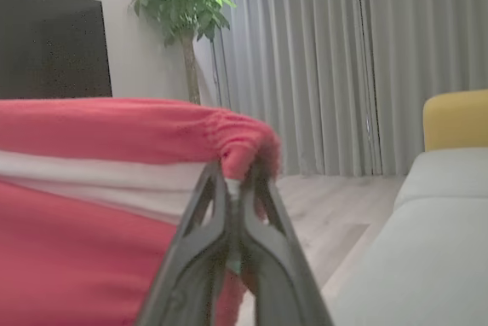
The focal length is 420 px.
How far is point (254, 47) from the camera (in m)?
4.079
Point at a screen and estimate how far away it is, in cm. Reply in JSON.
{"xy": [10, 40], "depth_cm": 239.2}
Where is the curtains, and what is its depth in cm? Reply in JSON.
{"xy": [410, 53], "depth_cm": 337.1}
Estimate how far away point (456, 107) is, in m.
2.557
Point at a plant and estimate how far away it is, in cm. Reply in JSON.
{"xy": [184, 2], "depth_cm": 335.3}
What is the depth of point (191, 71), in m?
3.638
